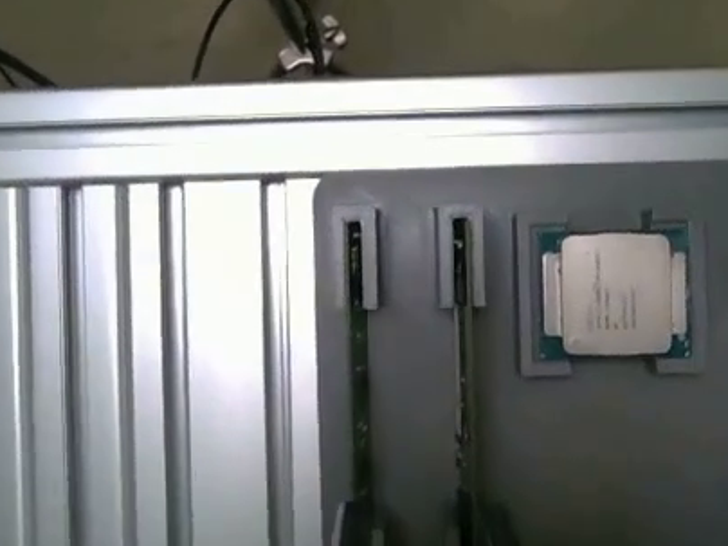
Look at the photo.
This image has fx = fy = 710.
| the ribbed desk located at 24,395 to the gray holder located at 602,469 straight line | 22 centimetres |
| the ribbed desk located at 24,395 depth from viewpoint | 28 centimetres |
| measured distance the point at 346,141 to the point at 143,92 | 8 centimetres |
| Euclidean the processor located at 618,294–the ram located at 464,361 | 6 centimetres |
